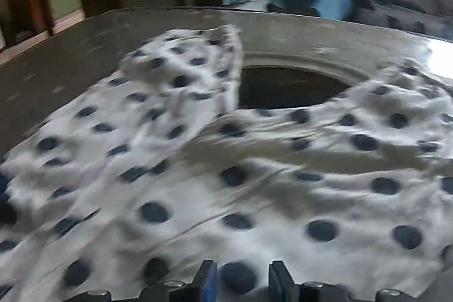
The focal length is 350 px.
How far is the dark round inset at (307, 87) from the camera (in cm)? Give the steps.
Physical span ≈ 11.1 cm
Endpoints: (240, 87), (346, 87)
Apparent span = 346 - 240 = 106 px
Depth = focal length · physical span / apparent span = 350 · 11.1 / 106 = 36.7 cm
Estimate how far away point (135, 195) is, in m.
0.229
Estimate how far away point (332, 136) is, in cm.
27.3
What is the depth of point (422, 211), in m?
0.207
